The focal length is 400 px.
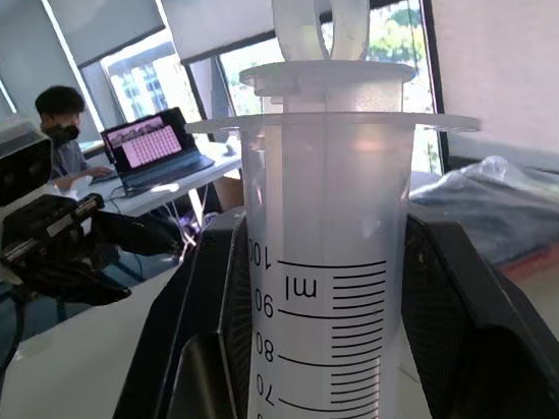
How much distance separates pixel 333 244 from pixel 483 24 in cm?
91.3

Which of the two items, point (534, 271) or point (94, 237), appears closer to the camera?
point (94, 237)

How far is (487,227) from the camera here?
19.03 inches

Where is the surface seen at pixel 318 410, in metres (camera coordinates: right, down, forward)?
(0.008, 0.043, 0.085)

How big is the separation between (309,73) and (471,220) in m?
0.489

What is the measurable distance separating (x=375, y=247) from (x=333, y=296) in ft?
0.041

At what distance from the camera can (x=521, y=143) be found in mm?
827

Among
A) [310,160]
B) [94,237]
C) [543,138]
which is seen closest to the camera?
[310,160]

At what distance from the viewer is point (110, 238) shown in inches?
11.85

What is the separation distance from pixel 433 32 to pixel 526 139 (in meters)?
0.321

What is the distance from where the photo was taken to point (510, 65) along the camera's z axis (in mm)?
787

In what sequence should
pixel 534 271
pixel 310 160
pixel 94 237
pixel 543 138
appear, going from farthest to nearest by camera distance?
pixel 543 138, pixel 534 271, pixel 94 237, pixel 310 160

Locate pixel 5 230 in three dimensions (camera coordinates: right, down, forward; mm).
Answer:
(-188, 14, 271)

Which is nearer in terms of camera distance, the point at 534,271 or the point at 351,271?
the point at 351,271

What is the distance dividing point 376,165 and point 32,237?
0.267 m

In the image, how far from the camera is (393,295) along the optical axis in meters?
0.084

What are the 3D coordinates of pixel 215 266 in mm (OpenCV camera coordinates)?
(-12, 10, 73)

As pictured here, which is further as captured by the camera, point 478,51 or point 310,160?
point 478,51

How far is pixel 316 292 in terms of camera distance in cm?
7.8

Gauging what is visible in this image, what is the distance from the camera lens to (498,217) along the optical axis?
0.492 meters

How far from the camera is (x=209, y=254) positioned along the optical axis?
0.251 ft

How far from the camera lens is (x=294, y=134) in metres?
0.074
